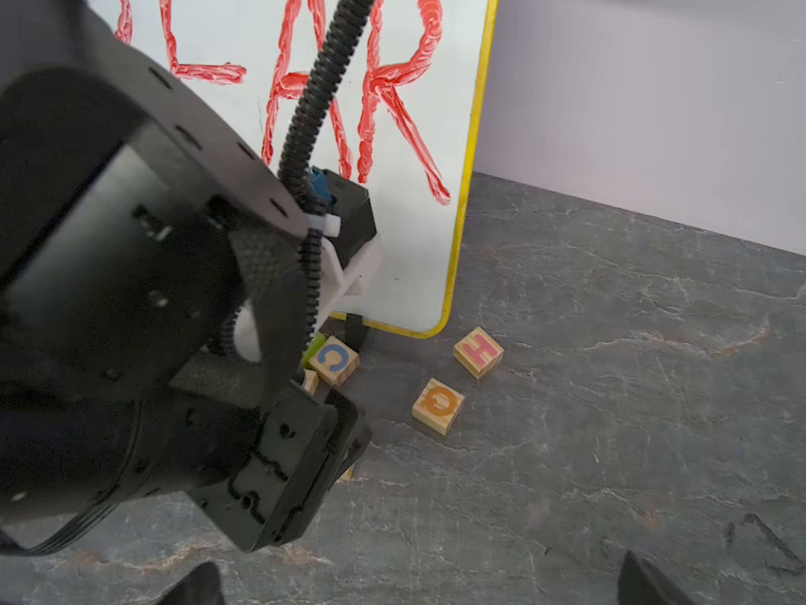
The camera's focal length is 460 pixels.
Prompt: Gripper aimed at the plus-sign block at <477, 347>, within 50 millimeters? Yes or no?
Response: no

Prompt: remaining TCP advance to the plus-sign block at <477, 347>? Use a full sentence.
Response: The approach-axis offset between the TCP and the plus-sign block at <477, 347> is 274 millimeters.

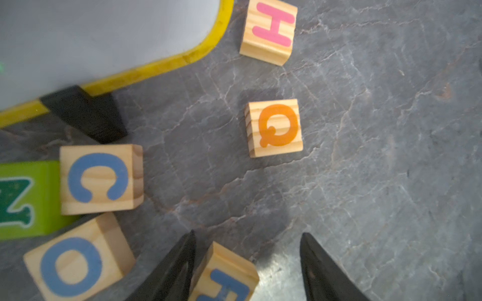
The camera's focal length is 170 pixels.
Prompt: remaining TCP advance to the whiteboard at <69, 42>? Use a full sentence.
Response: The approach-axis offset between the TCP and the whiteboard is 6 millimeters.

